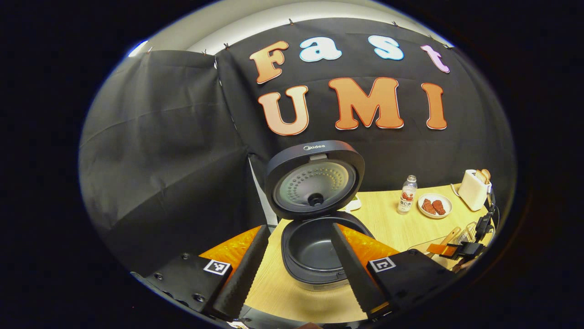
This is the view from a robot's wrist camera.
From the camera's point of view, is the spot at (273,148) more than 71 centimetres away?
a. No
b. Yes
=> b
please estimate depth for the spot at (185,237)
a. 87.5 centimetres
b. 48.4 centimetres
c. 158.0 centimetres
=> b
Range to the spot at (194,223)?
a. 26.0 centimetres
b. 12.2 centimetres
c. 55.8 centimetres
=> c
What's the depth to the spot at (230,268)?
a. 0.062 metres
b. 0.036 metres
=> a
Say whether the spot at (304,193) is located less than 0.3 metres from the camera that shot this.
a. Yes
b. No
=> b
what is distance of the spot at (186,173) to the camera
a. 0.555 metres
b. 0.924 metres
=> a
